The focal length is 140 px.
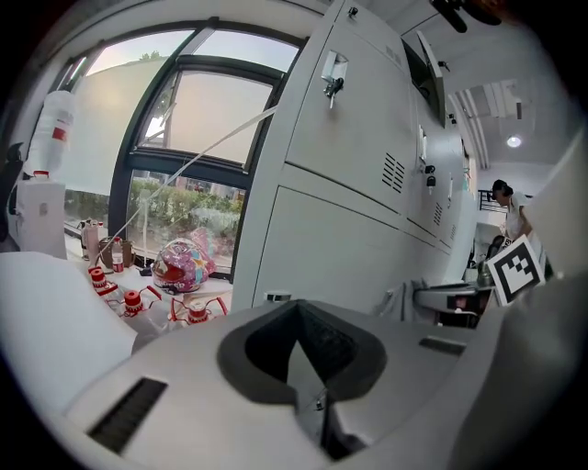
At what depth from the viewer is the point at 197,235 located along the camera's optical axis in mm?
883

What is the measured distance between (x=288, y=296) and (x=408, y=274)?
0.339m

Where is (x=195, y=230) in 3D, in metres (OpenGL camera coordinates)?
(-0.720, 0.024, -0.872)

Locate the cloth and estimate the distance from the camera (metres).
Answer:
[401, 298], 0.193 metres

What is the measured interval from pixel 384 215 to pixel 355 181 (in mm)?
95

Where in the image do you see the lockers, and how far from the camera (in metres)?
(322,249), 0.202 metres

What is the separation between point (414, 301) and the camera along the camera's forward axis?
178mm

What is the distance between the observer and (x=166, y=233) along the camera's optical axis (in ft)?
2.619

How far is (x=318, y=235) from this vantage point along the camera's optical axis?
0.196 meters

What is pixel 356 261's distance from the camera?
23.0cm

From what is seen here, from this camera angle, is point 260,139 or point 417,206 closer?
point 417,206

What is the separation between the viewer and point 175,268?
52.8 centimetres

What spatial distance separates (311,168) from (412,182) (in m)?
0.257

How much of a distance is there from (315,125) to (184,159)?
0.864 m

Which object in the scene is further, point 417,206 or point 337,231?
point 417,206

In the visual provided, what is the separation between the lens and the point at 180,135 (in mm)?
661

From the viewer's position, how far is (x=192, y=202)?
2.640 ft

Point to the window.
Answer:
(175, 139)

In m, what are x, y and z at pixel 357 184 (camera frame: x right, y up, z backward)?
(0.099, 0.078, -0.202)

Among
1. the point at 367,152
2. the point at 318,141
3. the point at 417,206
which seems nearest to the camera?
the point at 318,141
